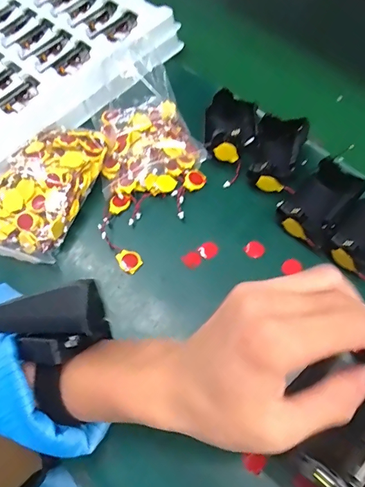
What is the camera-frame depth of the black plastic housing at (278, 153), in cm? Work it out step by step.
Edges: (285, 120), (269, 192)
Physical span parallel to the image plane ≈ 7.3 cm
Span in the image = √((285 − 269)² + (192 − 120)²) = 74 px
Focal length ≈ 400 px
Depth = focal length × physical span ÷ span in the image = 400 × 7.3 ÷ 74 = 39.5 cm
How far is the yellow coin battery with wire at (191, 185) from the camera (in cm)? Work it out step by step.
Edges: (203, 173), (177, 215)
Physical span parallel to the image plane ≈ 4.9 cm
Span in the image = √((203 − 177)² + (215 − 173)²) = 49 px
Depth = focal length × physical span ÷ span in the image = 400 × 4.9 ÷ 49 = 40.0 cm
